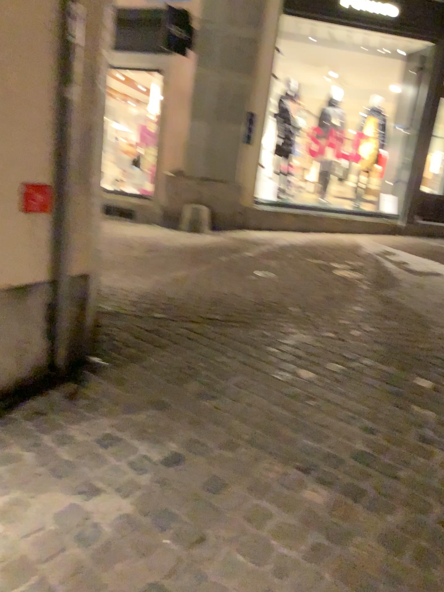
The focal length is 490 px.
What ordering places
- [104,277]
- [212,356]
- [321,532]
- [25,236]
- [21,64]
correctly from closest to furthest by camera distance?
[321,532]
[21,64]
[25,236]
[212,356]
[104,277]

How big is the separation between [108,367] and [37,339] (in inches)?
14.2

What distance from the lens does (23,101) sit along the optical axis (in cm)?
194

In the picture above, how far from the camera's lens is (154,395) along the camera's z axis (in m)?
2.20

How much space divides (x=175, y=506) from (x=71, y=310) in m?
1.20

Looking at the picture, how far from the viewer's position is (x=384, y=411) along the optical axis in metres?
2.20

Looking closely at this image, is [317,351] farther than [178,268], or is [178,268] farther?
[178,268]

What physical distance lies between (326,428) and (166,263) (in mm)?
2861

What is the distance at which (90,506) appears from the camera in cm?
157

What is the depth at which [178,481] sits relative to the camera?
171 cm

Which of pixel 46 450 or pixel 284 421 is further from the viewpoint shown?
pixel 284 421

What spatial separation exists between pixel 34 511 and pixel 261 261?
3.71 meters

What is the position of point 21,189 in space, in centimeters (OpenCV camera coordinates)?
(-83, -42, 204)

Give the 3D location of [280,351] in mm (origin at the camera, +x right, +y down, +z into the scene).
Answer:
(324, 343, 2717)

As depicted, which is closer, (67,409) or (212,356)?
(67,409)

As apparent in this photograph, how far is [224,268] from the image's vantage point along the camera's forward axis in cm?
458

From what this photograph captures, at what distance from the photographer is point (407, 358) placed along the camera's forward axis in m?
2.78

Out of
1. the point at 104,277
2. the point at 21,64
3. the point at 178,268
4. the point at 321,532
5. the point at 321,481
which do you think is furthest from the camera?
the point at 178,268

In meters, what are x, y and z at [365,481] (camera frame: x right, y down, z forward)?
(0.52, 0.69, 1.76)

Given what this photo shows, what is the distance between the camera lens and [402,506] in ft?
5.47

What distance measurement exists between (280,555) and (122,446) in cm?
71

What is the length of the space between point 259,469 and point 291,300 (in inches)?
78.9

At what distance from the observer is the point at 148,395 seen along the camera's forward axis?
7.21 feet
